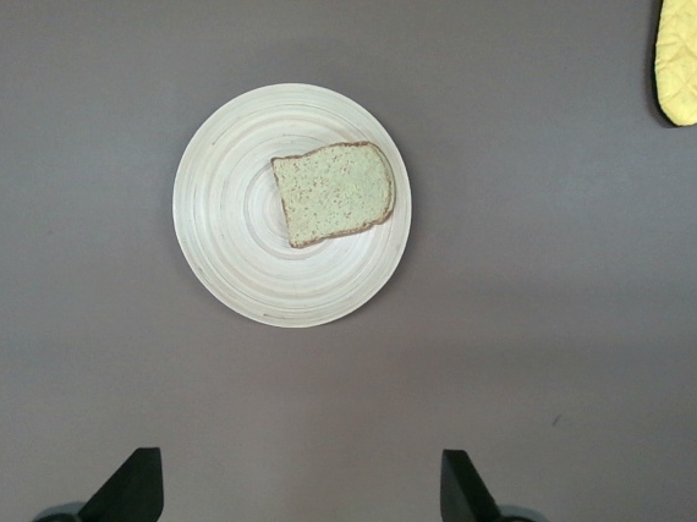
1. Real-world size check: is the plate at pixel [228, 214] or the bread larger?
The plate
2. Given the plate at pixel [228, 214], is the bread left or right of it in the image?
Right
